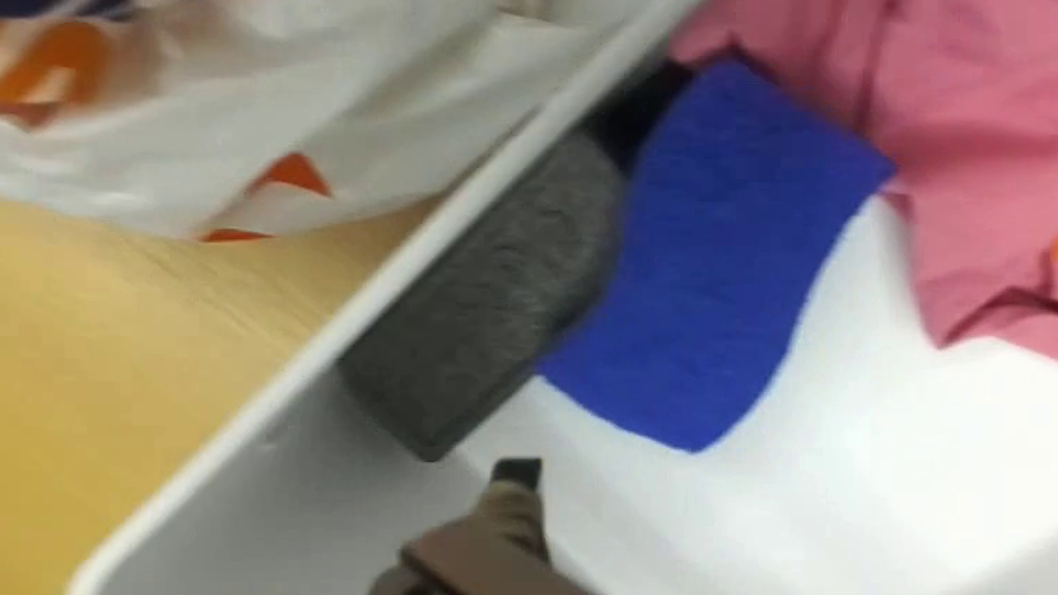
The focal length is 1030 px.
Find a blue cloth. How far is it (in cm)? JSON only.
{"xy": [757, 177], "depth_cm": 30.6}
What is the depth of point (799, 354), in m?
0.37
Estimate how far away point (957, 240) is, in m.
0.32
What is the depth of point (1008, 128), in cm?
29.7
